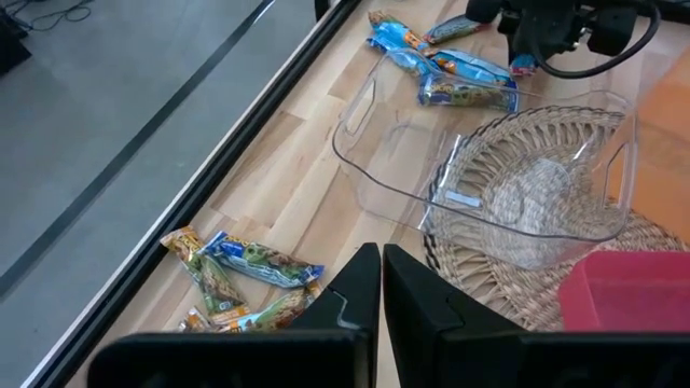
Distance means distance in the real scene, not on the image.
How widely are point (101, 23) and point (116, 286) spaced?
2.419 m

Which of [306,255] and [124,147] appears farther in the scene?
[124,147]

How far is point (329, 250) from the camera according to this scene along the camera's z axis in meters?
0.392

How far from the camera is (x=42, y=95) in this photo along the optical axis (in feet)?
6.014

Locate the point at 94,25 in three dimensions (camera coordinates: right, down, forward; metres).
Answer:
(-1.542, -1.046, 2.097)

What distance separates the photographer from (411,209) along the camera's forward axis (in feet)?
1.336

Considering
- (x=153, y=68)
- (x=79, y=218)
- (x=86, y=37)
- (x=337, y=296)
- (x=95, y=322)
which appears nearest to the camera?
(x=337, y=296)

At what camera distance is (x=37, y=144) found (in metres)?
1.668

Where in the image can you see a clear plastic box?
(485,162)

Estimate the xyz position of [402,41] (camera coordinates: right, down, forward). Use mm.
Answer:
(82, -235, 524)

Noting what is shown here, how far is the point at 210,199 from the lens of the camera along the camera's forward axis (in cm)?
43.6

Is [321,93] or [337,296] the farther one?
[321,93]

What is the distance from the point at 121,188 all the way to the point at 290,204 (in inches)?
55.55

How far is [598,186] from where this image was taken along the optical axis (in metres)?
0.398

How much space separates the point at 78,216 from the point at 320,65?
145.1 centimetres

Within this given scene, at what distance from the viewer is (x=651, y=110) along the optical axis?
43.4 cm

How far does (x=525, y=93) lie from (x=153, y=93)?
1824mm

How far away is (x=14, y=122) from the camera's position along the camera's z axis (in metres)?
1.753
